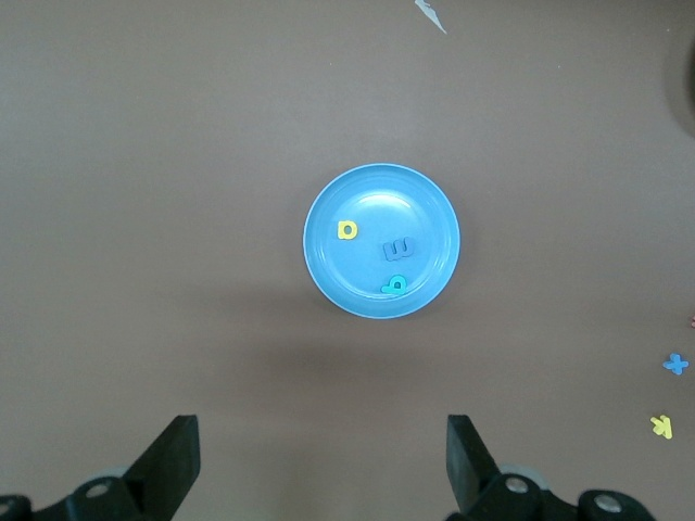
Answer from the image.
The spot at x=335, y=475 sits 60 centimetres from the camera.
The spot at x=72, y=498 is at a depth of 10 centimetres.
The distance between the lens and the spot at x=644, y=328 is 57 centimetres.
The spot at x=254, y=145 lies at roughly 54 centimetres from the camera.
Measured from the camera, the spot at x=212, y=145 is 54 centimetres away.
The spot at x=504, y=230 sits 55 centimetres from the camera.
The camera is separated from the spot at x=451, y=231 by 53 centimetres.
